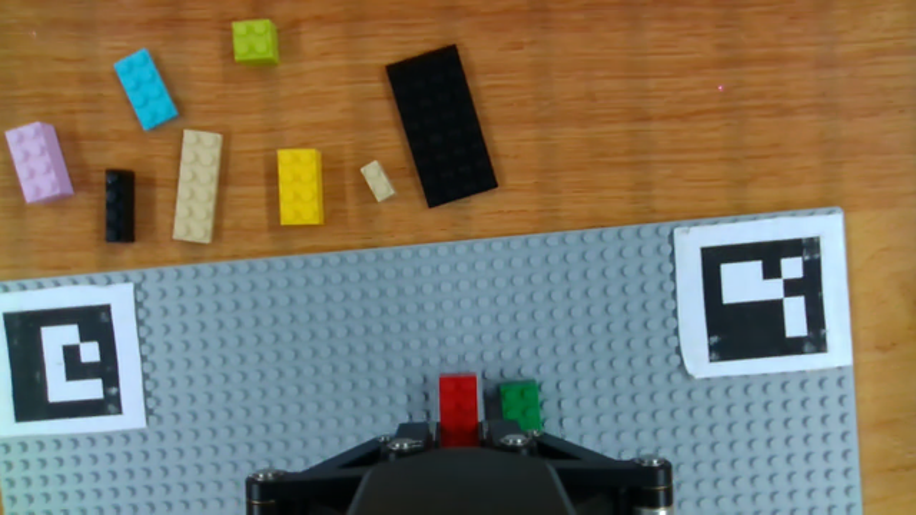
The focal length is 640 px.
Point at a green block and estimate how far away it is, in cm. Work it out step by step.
Pixel: (255, 45)
Opposite edges: (234, 42), (276, 42)
Size in pixels = 276 − 234 = 42 px
Actual size ≈ 1.8 cm
Depth = focal length × actual size ÷ size in pixels = 640 × 1.8 ÷ 42 = 27.4 cm
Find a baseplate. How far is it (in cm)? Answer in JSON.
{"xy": [301, 345], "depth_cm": 28.8}
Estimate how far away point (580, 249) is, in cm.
28.2
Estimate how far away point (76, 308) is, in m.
0.291
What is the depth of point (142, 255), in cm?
29.2
